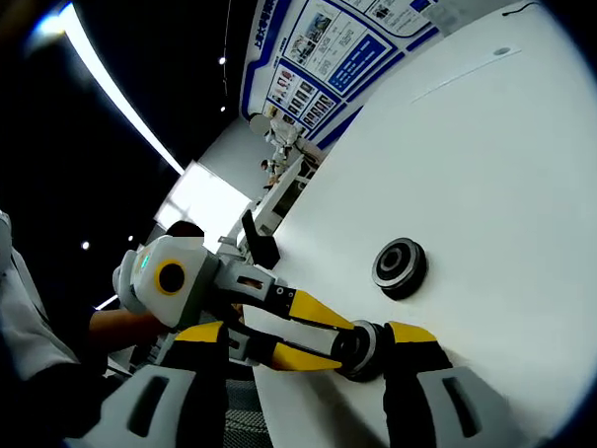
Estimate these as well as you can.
[request] I need to know: is the spot at (x=310, y=253) over 7 inches from the camera?
[reply] Yes.
[request] I need to know: is the spot at (x=450, y=352) over 2 inches from the camera?
[reply] Yes.
[request] I need to know: is the spot at (x=439, y=322) over 2 inches from the camera?
[reply] Yes.
[request] I need to know: is the spot at (x=208, y=280) over 8.4 inches from the camera?
[reply] No.
[request] I need to know: is the spot at (x=211, y=178) over 300 inches from the camera?
[reply] No.
